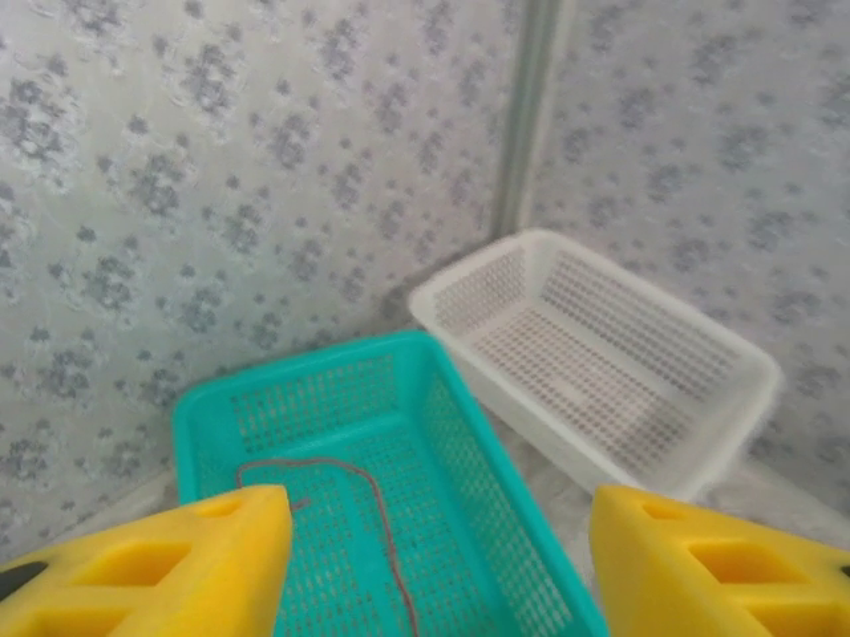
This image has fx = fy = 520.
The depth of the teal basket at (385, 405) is 58.3 centimeters.
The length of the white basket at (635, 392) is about 35.7 centimeters.
